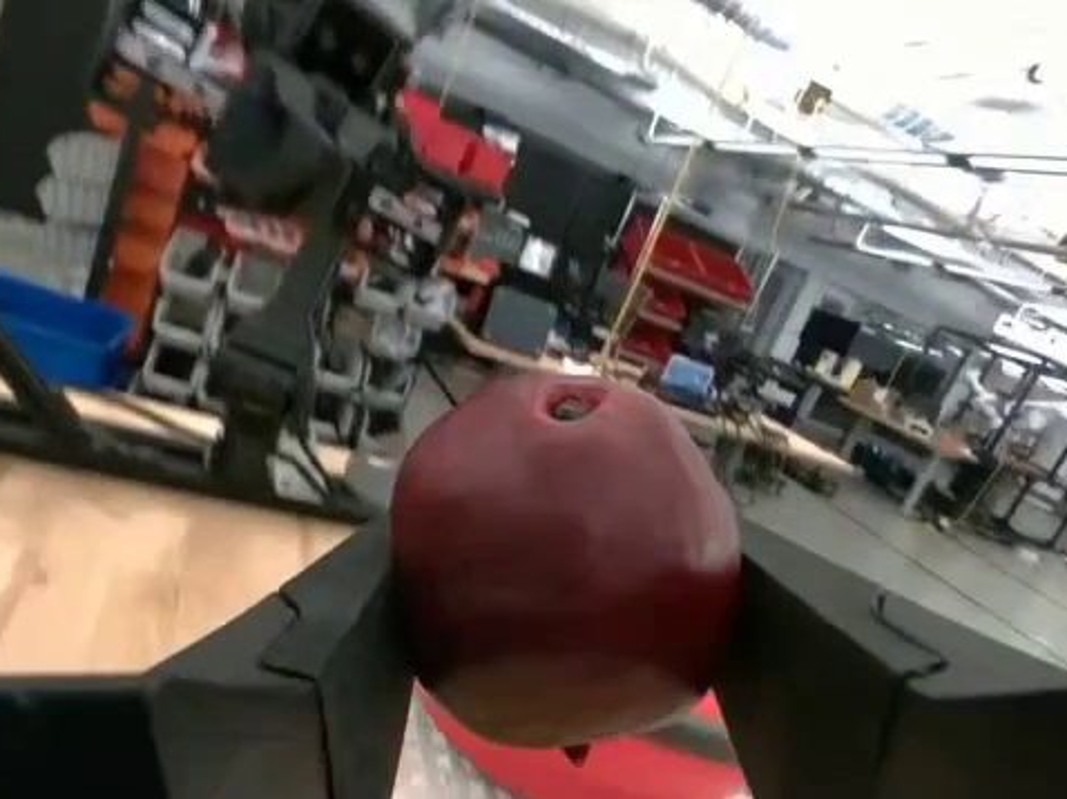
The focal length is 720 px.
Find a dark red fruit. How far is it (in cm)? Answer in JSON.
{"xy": [568, 525], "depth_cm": 7.6}
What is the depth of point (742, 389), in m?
3.317
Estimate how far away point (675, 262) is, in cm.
511.6
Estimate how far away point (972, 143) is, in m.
4.556
